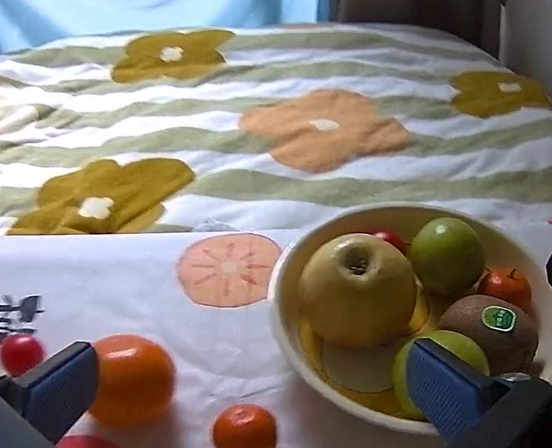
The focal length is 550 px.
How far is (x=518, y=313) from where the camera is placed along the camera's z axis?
1.020 feet

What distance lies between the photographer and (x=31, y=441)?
0.075 m

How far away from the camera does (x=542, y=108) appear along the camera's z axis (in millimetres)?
946

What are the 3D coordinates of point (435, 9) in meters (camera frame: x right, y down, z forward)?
(0.462, -0.613, 1.444)

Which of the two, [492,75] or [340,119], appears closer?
[340,119]

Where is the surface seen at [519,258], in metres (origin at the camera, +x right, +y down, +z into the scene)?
(0.177, 0.025, 0.370)

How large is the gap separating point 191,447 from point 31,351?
12.2cm

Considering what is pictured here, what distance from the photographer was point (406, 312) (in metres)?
0.323

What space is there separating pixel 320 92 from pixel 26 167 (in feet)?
1.845

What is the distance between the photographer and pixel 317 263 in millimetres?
329

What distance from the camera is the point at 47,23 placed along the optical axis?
1505 millimetres

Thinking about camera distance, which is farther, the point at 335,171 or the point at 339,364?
the point at 335,171

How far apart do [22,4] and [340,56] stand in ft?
3.324

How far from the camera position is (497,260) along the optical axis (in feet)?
1.260

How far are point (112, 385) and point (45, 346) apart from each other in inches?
3.90

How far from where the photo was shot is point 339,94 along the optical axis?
1.032 m

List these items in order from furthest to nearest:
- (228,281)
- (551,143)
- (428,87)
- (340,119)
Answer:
1. (428,87)
2. (340,119)
3. (551,143)
4. (228,281)

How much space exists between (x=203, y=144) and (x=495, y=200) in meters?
0.471

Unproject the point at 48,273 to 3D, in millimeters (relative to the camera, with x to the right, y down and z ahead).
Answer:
(-180, 39, 407)

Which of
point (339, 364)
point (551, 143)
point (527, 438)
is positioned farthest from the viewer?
point (551, 143)

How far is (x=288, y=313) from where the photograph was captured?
34.1cm

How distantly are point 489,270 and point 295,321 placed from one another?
156 mm

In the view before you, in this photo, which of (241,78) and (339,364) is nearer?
(339,364)
